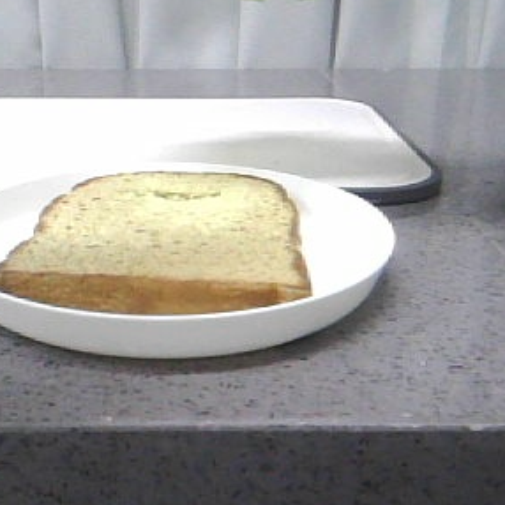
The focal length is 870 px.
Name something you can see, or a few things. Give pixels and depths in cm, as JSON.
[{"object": "white round plate", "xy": [350, 248], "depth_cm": 37.7}]
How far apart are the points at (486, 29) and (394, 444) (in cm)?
69.7
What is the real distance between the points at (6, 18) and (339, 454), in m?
0.682
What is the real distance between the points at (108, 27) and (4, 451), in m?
0.647
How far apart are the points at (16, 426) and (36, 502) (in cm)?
2.6
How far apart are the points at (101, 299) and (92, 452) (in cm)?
6.5
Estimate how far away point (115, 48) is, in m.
0.840
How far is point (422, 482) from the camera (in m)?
0.267
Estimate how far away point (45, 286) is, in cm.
30.7
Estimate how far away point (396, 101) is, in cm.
87.0
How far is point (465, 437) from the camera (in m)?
0.261
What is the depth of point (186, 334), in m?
0.278
